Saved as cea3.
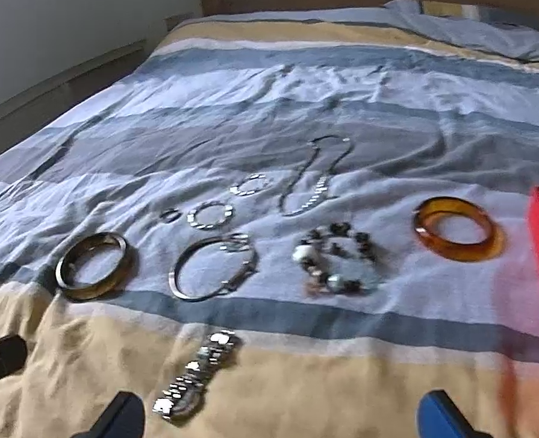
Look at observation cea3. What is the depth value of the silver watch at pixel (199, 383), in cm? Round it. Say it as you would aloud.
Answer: Nineteen centimetres
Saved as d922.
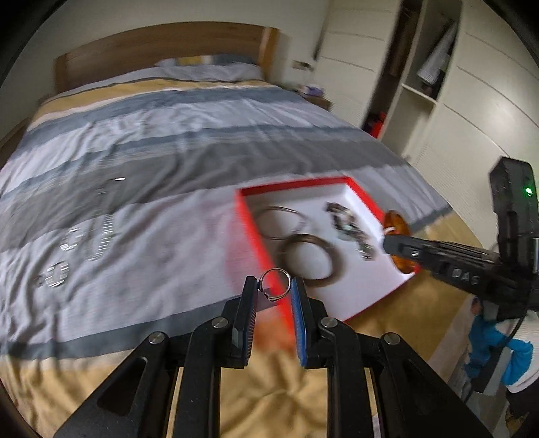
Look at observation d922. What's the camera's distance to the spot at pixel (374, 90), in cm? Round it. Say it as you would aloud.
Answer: One hundred fifteen centimetres
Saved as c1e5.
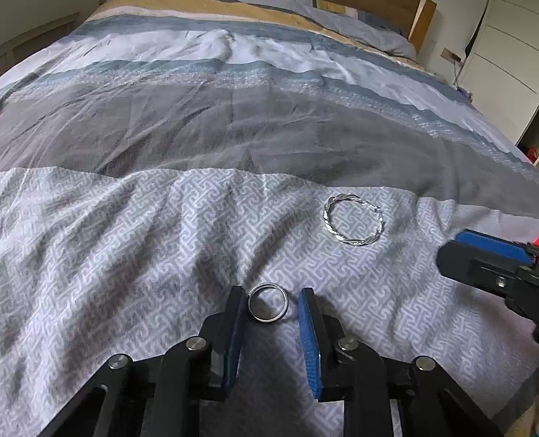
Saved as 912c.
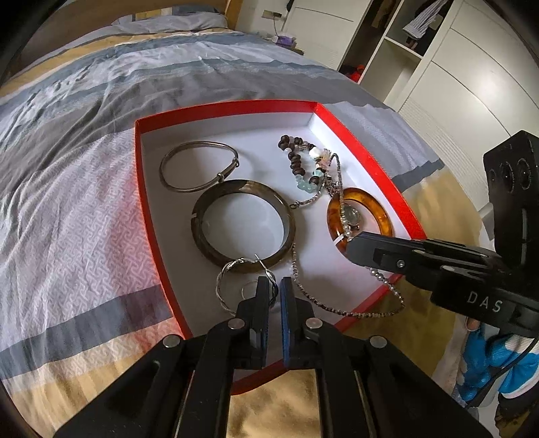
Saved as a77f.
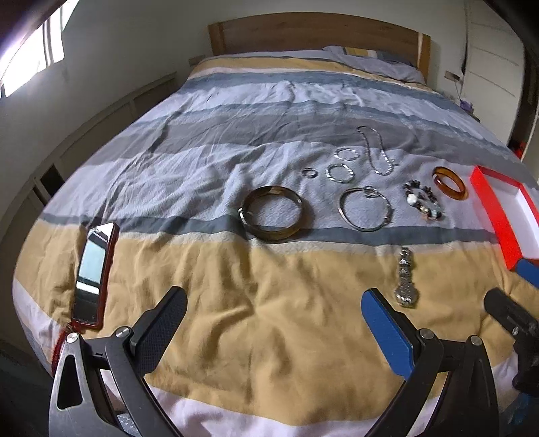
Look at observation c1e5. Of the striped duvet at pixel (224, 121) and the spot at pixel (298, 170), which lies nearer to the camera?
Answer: The spot at pixel (298, 170)
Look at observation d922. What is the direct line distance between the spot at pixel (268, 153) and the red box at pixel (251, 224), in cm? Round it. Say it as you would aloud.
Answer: Twenty-four centimetres
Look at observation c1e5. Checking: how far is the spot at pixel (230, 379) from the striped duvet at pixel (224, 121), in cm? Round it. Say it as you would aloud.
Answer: Nineteen centimetres
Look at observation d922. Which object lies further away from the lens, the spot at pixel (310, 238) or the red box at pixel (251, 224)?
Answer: The spot at pixel (310, 238)
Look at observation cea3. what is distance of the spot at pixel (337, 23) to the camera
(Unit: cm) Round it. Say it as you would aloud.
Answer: One hundred twenty-seven centimetres
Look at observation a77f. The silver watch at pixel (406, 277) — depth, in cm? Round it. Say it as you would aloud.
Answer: Seventeen centimetres
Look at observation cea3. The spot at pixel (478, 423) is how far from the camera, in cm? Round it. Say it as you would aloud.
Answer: Fifteen centimetres
